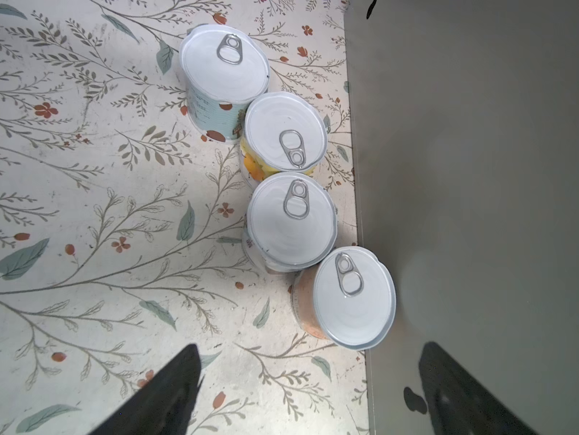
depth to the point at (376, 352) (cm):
22.6
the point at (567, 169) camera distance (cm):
10.2
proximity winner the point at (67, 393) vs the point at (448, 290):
point at (448, 290)
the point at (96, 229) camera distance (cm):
21.4
